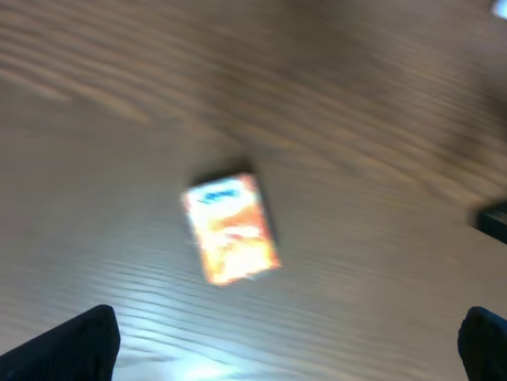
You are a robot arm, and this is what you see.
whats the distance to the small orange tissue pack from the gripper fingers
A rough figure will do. Around 7 in
